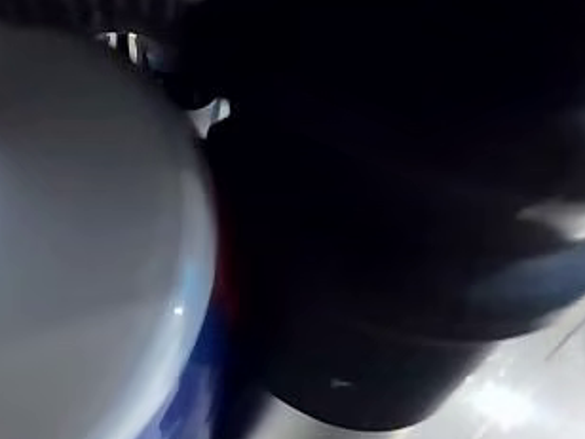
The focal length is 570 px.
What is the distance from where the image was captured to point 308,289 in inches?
2.92

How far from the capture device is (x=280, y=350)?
79 mm

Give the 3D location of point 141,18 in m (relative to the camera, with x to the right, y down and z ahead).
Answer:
(-0.017, -0.023, 0.067)

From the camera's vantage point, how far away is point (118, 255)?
58 mm

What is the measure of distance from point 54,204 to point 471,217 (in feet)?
0.150

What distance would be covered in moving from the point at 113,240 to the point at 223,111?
26 mm

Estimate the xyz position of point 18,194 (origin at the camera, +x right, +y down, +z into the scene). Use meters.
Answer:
(-0.030, -0.003, 0.059)

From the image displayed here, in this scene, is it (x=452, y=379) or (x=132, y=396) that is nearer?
(x=132, y=396)

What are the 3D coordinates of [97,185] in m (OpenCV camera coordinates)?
(-0.021, -0.004, 0.061)

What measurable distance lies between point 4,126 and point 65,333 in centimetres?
2.4

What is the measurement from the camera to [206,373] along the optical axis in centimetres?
7.6

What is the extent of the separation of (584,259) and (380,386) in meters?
0.029

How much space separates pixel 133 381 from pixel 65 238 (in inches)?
0.67

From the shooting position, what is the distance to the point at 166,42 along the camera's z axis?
6.8cm

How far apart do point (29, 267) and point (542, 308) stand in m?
0.062

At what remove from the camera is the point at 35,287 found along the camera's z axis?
56 mm

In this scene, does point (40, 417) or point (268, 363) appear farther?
point (268, 363)

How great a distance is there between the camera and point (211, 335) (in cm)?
7.4

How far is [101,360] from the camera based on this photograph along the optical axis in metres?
0.057

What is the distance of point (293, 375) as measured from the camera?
0.265 ft
